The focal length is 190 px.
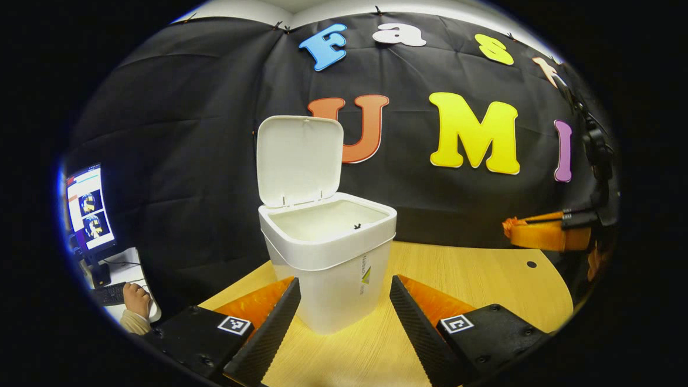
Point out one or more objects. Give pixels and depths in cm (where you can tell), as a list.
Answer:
- lit monitor (86, 207)
- white garbage bin (326, 251): 20.9 cm
- wooden table (473, 281): 40.4 cm

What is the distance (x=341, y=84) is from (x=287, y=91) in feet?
0.79

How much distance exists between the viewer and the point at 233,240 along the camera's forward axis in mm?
734

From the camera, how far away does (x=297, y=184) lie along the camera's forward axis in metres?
0.37

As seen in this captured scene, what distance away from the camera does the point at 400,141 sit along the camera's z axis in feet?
1.94

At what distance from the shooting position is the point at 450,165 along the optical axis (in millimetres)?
541

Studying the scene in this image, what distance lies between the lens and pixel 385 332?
29.2 cm

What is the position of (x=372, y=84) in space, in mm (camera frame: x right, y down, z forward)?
(100, -464, 582)

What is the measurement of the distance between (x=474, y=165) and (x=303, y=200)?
1.782 ft

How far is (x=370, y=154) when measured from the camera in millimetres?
641

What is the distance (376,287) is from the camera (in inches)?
12.66

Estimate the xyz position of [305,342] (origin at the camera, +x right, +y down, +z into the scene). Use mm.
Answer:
(-82, 339, 256)

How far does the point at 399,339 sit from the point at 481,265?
1.370ft

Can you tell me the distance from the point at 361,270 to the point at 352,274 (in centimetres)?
1.7

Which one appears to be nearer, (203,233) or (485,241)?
(485,241)

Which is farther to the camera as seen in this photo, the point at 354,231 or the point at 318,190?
the point at 318,190

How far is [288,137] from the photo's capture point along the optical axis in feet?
1.07

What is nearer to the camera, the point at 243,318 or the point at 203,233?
the point at 243,318
